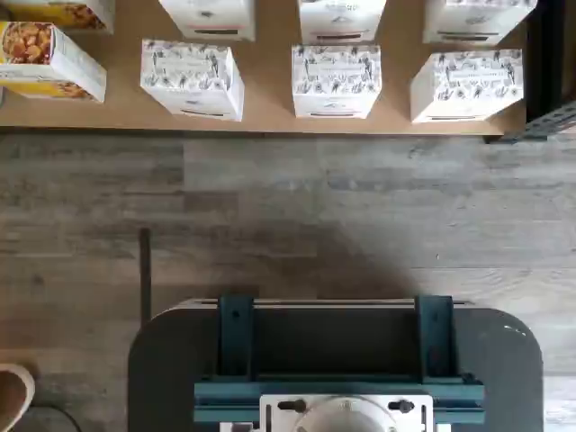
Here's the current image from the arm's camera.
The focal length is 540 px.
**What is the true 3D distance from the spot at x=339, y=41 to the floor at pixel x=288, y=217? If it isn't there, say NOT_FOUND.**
0.318 metres.

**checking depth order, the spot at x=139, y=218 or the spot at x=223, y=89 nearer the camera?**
The spot at x=223, y=89.

